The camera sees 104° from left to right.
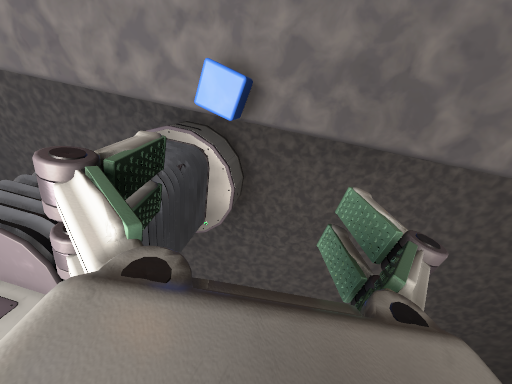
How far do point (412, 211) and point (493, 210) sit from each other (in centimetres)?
37.1

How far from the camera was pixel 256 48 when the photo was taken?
0.913 ft

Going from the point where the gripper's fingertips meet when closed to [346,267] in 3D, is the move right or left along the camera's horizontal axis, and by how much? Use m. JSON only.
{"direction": "right", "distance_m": 0.052}

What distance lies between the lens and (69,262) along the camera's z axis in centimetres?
7.1

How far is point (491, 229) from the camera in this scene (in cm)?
108.4

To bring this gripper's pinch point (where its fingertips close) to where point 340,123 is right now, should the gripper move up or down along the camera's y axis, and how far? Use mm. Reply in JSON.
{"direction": "up", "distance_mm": 107}

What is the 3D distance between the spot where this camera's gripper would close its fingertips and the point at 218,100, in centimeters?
19.5

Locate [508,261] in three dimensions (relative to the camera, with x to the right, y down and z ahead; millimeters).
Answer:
(1448, 398, 1141)

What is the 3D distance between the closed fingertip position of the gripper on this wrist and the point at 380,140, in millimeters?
266

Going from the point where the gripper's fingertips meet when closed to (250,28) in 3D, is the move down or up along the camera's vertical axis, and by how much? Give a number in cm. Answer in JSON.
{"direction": "up", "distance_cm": 22.6}

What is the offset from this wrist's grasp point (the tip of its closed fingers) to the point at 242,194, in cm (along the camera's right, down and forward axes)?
(-8.4, 1.2, 114.2)

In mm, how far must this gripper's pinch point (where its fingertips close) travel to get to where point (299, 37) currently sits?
257

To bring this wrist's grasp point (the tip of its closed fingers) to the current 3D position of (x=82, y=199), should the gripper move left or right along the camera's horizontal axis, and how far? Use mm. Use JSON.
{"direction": "left", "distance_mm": 45}

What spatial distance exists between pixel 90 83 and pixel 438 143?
1.848 ft

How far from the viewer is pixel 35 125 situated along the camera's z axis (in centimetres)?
133.5

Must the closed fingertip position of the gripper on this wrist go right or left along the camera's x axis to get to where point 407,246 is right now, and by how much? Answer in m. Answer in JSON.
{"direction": "right", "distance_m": 0.061}

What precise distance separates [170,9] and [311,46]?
203 millimetres

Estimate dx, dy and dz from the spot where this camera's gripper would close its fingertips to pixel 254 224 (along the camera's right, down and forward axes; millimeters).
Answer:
(-8, 216, 1222)

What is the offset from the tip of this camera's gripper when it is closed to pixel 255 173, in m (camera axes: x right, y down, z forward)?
(-0.001, -0.115, 1.066)

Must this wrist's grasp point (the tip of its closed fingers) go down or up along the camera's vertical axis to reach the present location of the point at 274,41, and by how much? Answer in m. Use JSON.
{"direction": "up", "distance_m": 0.209}
